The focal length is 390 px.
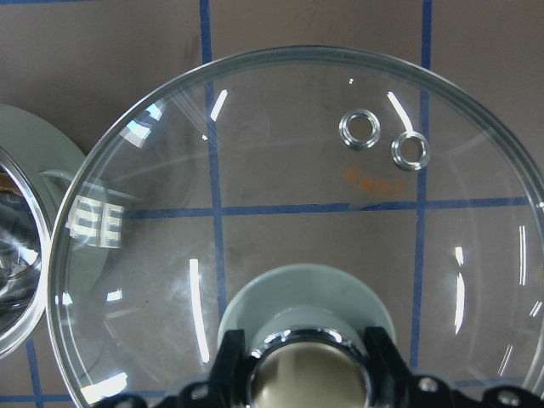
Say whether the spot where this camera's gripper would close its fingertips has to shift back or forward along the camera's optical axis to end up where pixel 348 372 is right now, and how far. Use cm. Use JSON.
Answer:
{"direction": "back", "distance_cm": 3.1}

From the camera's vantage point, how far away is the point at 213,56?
1.401ft

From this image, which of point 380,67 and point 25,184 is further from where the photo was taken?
point 25,184

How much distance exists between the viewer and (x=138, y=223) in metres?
0.392

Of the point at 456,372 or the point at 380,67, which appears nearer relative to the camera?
the point at 380,67

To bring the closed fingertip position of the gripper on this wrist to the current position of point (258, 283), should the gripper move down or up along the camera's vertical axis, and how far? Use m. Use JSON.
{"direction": "up", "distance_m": 0.028}

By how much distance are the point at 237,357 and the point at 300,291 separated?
33 millimetres

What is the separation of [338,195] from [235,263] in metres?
0.142

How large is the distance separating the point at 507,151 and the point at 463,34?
1.037 feet

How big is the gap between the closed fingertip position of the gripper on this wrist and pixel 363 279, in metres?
0.330

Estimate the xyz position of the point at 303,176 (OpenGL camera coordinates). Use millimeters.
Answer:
(30, 28, -437)

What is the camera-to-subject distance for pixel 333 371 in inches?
5.06

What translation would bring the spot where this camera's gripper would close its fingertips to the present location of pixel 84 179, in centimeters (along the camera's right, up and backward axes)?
(-10.3, 7.0, -2.8)

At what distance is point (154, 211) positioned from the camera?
399 millimetres

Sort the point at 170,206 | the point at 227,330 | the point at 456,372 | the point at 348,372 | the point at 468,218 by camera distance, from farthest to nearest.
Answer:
the point at 456,372 → the point at 468,218 → the point at 170,206 → the point at 227,330 → the point at 348,372

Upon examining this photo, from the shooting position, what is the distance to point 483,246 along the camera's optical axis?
18.04 inches

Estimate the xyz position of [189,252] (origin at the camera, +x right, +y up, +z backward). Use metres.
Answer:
(-0.097, -0.057, -0.435)

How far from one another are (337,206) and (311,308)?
0.320 meters

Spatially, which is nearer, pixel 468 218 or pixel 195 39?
pixel 195 39

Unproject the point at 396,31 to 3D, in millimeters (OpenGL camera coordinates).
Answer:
(128, 183, -422)

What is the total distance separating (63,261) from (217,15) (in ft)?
1.063

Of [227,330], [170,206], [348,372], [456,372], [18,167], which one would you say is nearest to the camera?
[348,372]

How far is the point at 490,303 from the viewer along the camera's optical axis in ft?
1.537

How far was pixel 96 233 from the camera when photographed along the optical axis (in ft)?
0.660

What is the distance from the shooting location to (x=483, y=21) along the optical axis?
0.420 metres

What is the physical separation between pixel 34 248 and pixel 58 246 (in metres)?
0.266

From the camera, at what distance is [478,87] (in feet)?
1.422
